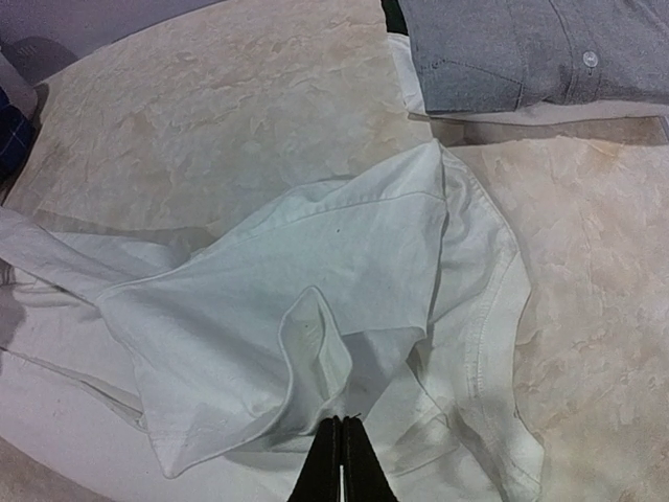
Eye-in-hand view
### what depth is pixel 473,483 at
17.5 centimetres

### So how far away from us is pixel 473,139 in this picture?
25.8 centimetres

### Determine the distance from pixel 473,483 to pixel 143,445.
23.9 centimetres

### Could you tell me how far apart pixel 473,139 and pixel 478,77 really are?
5.8 centimetres

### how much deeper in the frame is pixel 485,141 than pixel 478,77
4.7 centimetres

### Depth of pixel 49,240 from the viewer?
28.3 centimetres

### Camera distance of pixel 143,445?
22.1 centimetres

